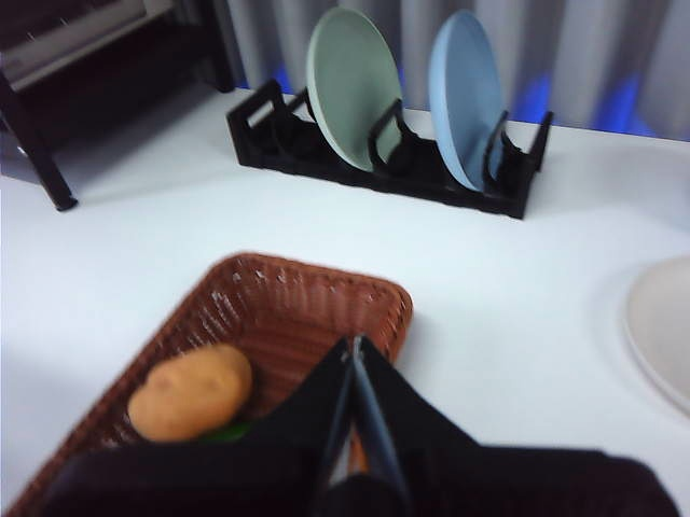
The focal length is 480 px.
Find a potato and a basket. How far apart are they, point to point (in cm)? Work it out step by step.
Potato: pixel (192, 391), depth: about 34.7 cm
Basket: pixel (292, 312), depth: about 46.6 cm
Offset across the image: about 7.0 cm
Depth offset = 46.6 - 34.7 = 11.9 cm
Total distance = sqrt(offset across the image^2 + depth offset^2) = sqrt(7.0^2 + 11.9^2) = 13.8 cm
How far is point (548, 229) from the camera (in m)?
0.555
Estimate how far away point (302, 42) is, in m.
0.800
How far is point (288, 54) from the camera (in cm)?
81.8
